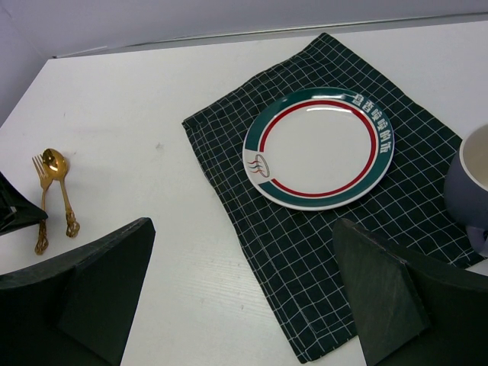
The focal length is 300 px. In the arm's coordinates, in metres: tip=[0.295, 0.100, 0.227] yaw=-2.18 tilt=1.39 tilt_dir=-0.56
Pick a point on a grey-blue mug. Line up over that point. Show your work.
Grey-blue mug: at (469, 191)
Going straight down, the gripper lands at: (301, 297)
Gap right in the image ~ 0.165 m
Gap up in the image ~ 0.068 m
Image right, in the arm's axes = (cos(yaw), sin(yaw)) = (cos(-2.18), sin(-2.18)) = (-0.572, -0.820)
Image up, in the arm's axes = (-sin(yaw), cos(yaw)) = (0.820, -0.572)
Move = gap right * image right + gap up * image up = 0.165 * (-0.572, -0.820) + 0.068 * (0.820, -0.572) = (-0.039, -0.174) m
New position = tip + move = (0.295, 0.100) + (-0.039, -0.174) = (0.256, -0.074) m
Length of the move = sqrt((-0.039)**2 + (-0.174)**2) = 0.178 m
Lined up before moving (within 0.02 m)? 0.178 >= 0.02, so no
